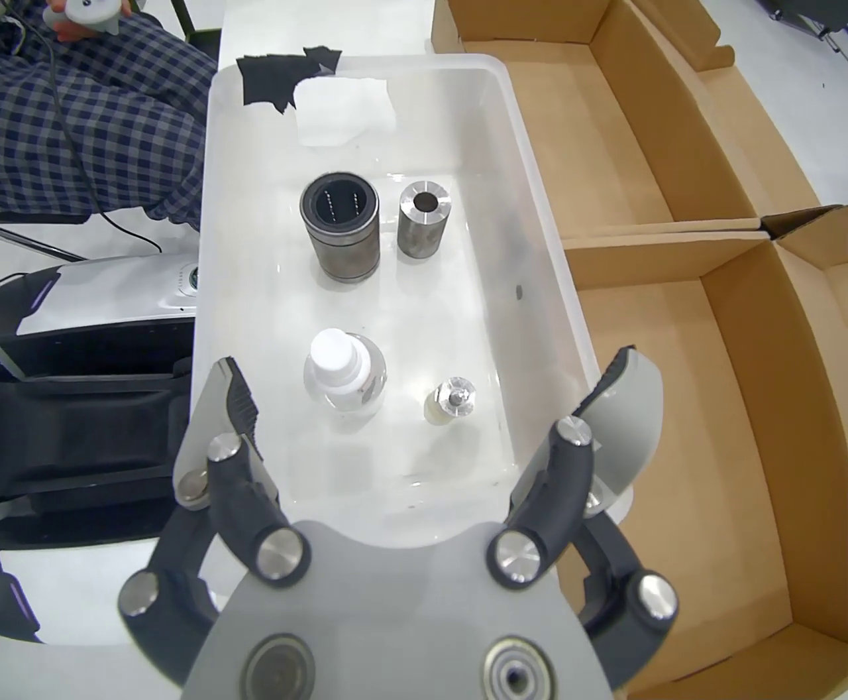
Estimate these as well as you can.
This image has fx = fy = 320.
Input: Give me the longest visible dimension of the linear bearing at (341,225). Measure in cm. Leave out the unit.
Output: 8
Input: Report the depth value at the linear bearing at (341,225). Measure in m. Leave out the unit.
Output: 0.20
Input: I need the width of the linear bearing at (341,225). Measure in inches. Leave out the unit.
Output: 2
